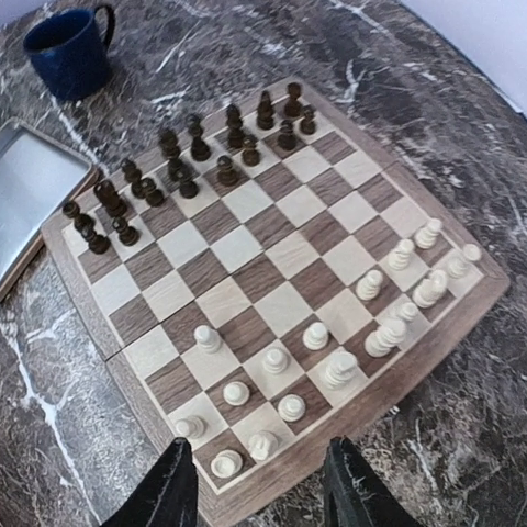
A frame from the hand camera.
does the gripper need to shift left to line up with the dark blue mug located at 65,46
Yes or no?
Yes.
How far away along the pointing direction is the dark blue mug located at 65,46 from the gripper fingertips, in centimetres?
31.5 cm.
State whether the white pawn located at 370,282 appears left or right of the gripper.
Right.
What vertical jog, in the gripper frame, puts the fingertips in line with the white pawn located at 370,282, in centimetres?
Down by 2.7 cm.
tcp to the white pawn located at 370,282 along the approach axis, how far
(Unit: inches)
5.8 in.
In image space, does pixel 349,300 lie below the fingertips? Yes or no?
No.
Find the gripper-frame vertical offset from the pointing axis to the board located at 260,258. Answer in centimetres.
Down by 2.7 cm.
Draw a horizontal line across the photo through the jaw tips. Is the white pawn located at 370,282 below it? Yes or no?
No.
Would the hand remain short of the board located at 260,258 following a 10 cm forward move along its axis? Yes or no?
Yes.
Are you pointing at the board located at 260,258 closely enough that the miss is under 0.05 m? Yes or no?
Yes.
